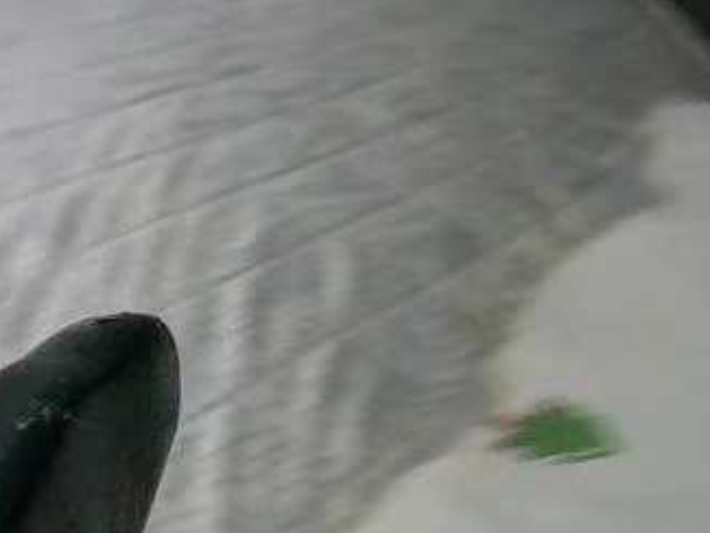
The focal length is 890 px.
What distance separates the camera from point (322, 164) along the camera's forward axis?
2.612 ft

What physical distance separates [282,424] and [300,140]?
363 mm

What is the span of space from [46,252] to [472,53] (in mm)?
563

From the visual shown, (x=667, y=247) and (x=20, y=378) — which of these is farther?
(x=667, y=247)

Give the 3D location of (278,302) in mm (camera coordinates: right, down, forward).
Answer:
(-53, 26, 630)

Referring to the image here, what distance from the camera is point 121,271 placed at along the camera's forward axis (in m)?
0.647

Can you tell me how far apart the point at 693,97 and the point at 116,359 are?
99.5 centimetres

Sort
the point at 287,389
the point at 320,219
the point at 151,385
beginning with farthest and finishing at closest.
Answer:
the point at 320,219, the point at 287,389, the point at 151,385

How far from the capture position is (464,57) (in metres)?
1.013

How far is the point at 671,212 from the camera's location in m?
0.488

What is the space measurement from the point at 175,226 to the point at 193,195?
0.048 metres

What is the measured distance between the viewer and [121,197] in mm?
727

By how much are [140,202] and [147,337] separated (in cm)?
64.9

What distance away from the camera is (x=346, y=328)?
611mm

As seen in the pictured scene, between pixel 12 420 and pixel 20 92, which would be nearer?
pixel 12 420

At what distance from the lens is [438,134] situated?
862mm

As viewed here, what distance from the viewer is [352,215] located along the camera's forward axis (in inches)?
28.89

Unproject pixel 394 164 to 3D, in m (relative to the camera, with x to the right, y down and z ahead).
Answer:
(0.036, -0.090, 0.807)

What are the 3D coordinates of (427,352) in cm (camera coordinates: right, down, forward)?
(4.9, 5.8, 59.8)

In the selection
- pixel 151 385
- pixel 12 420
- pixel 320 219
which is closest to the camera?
pixel 12 420

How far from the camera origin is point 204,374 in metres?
0.563

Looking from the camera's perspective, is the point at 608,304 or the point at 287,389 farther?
the point at 287,389

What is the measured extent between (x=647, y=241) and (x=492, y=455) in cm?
17.1
